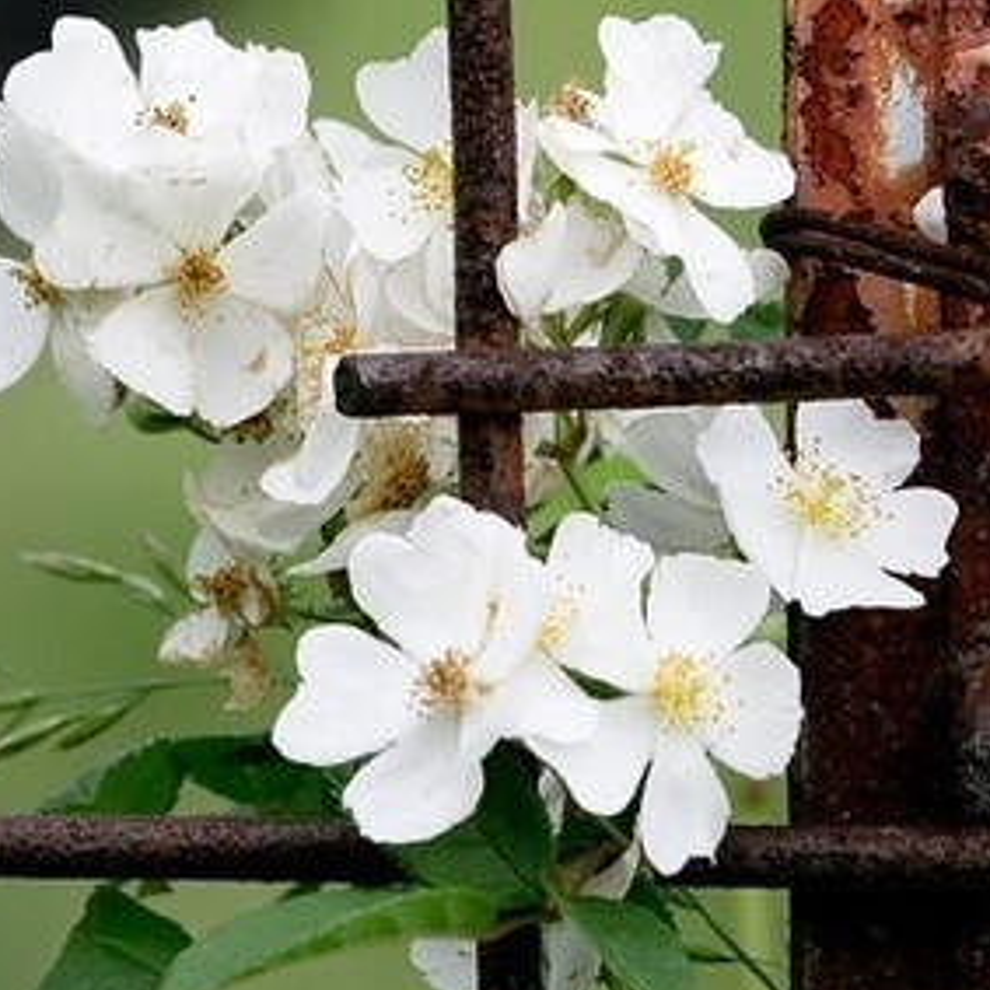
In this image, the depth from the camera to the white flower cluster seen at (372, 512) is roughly 52.6cm.
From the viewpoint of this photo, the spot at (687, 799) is 49.8cm away.
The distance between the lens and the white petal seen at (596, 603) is 50.0cm.
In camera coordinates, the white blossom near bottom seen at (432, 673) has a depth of 49.4cm.
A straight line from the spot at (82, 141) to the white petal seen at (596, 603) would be 6.6cm long.
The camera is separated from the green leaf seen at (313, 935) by 48.1cm.
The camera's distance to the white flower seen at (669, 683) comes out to 50.0cm.
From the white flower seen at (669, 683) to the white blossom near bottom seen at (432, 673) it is 2.2cm.
